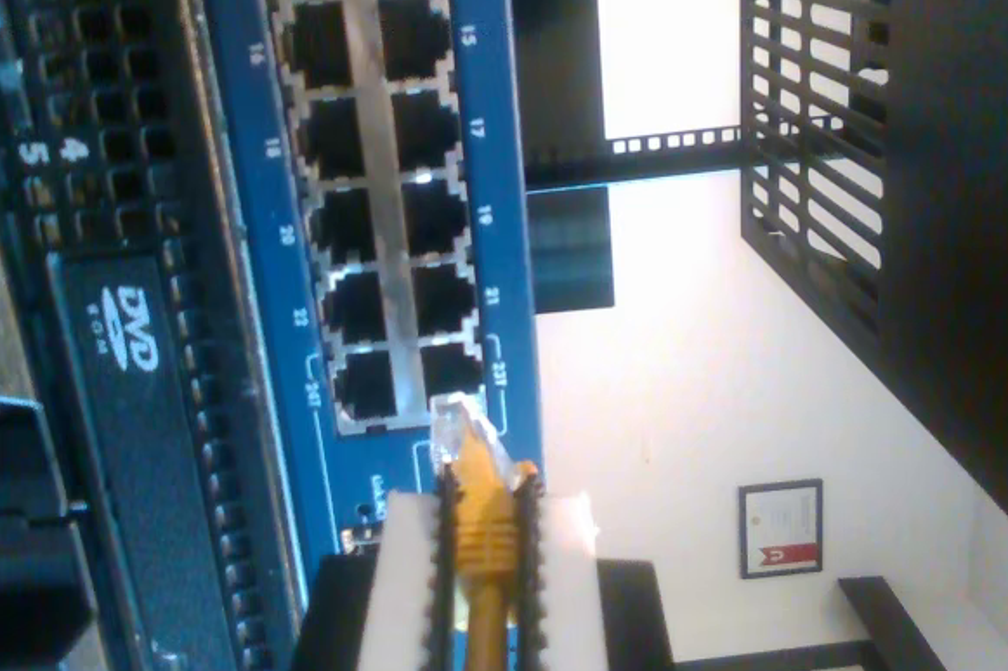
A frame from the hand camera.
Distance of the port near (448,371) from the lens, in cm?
17.9

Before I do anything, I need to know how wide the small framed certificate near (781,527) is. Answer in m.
0.296

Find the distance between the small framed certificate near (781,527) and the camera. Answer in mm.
3821

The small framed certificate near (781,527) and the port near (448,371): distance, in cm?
387.9

